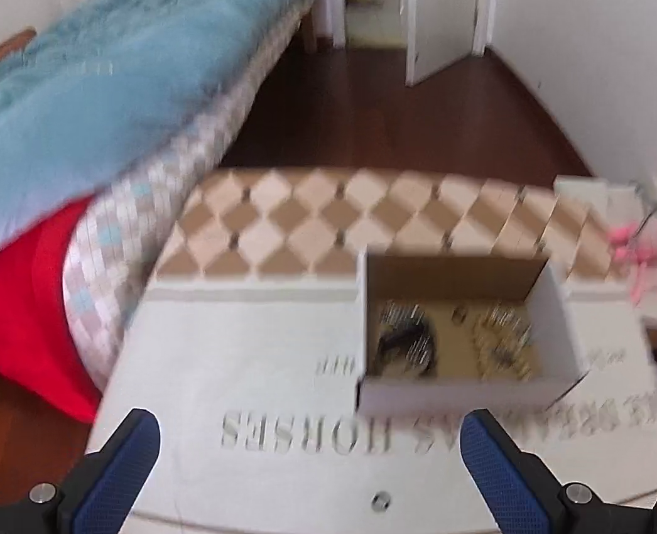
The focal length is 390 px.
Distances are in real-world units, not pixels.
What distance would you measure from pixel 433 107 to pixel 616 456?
156.4 centimetres

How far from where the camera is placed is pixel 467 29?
6.079 feet

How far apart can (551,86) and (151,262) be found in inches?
65.82

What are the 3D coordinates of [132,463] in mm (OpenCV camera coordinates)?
(-52, 52, 84)

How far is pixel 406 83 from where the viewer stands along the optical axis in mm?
1710

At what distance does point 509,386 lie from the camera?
0.248 m

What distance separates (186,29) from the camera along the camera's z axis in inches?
22.63

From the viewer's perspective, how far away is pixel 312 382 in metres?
0.323

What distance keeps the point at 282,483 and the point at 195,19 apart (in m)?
0.773

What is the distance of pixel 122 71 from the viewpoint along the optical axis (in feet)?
1.494

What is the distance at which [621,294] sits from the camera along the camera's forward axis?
14.34 inches

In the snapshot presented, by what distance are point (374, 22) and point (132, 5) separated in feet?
5.885

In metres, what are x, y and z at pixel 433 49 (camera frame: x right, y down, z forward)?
(0.531, -1.090, 1.659)

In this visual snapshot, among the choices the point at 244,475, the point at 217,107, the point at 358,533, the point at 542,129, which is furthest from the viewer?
the point at 542,129

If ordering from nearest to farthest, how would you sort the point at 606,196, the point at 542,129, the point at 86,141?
the point at 86,141 → the point at 606,196 → the point at 542,129

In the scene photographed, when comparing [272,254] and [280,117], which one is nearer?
[272,254]

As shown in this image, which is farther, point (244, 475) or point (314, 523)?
point (244, 475)

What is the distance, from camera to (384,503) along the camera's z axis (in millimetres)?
253

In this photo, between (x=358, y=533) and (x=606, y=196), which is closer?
(x=358, y=533)

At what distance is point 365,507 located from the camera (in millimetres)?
251

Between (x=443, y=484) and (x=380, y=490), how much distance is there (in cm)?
5.1

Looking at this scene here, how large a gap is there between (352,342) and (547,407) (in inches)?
7.48

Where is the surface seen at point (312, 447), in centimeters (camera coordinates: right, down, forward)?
(-1.2, 14.4, 28.5)
